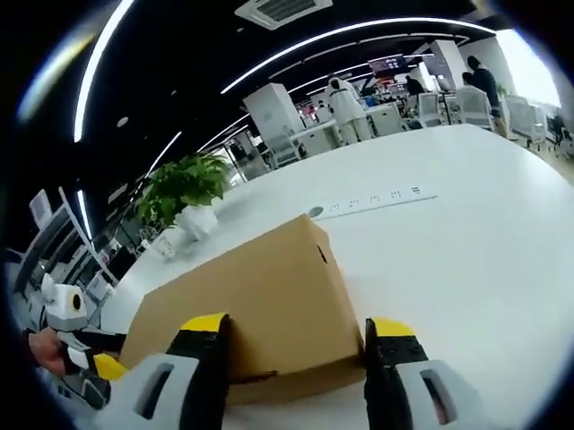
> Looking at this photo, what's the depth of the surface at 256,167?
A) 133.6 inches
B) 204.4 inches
B
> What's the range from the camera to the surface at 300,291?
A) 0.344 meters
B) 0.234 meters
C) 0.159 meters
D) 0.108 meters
D
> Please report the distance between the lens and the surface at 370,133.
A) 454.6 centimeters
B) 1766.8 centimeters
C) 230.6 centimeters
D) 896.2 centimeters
C
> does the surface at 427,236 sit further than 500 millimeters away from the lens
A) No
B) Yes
A
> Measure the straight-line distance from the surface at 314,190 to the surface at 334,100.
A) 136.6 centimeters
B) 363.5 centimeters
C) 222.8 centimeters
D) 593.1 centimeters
C
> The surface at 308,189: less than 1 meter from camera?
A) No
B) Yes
B
